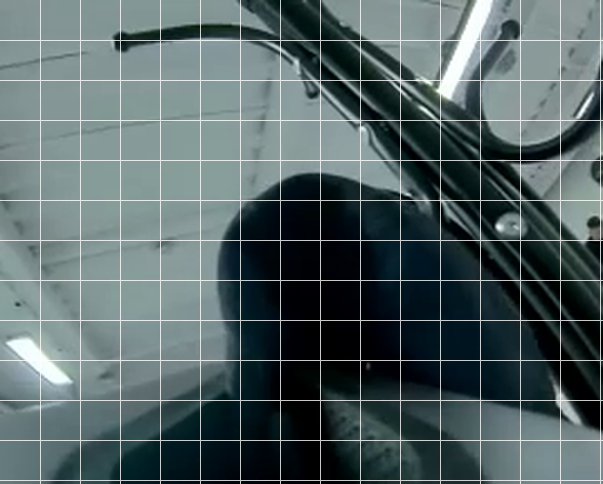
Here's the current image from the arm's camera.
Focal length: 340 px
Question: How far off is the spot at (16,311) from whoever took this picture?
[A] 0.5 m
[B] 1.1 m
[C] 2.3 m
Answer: C

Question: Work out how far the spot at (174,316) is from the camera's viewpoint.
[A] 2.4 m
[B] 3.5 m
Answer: B

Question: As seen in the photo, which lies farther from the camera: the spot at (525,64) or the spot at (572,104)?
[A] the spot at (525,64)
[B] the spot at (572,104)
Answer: B

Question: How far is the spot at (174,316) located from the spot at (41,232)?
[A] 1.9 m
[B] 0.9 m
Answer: A

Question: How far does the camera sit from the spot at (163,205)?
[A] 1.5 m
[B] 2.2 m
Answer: B

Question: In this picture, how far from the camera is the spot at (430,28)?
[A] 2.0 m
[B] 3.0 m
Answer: A

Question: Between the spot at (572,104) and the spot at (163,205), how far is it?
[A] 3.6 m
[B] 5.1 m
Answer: B

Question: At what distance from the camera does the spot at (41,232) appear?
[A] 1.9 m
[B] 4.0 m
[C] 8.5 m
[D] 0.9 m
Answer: A

